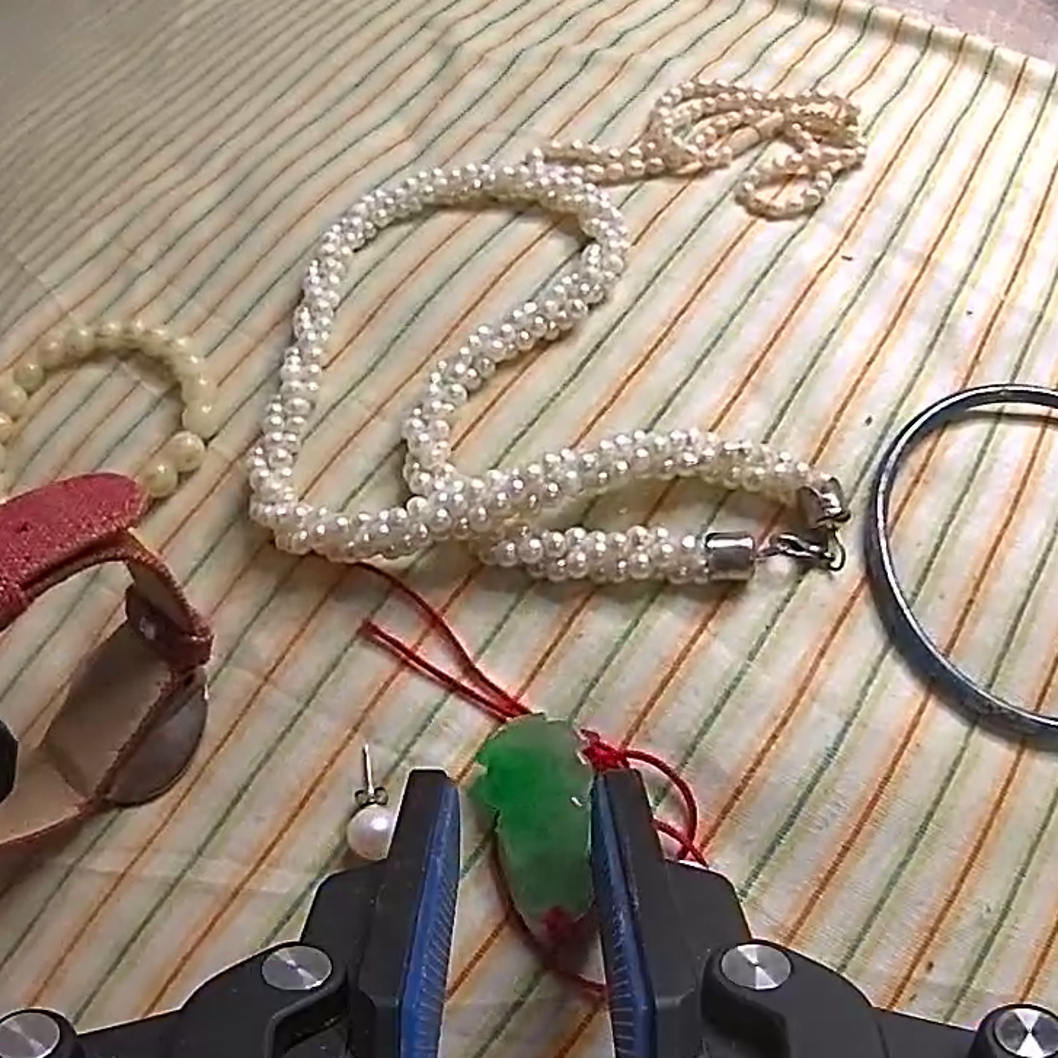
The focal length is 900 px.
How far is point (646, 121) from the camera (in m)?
0.20
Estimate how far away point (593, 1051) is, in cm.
11.4
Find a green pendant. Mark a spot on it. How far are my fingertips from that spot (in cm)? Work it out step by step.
Where the fingertips would meet: at (532, 812), depth ≈ 12.9 cm
Green pendant: at (530, 783), depth ≈ 12.7 cm
Ahead = object depth - fingertip depth = 12.7 - 12.9 = -0.2 cm
Right of the fingertips ≈ 0.0 cm
Down from the fingertips ≈ -0.5 cm
Straight-line distance = sqrt(ahead^2 + right^2 + down^2) = sqrt((-0.2)^2 + 0.0^2 + (-0.5)^2) = 0.5 cm
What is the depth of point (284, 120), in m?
0.22
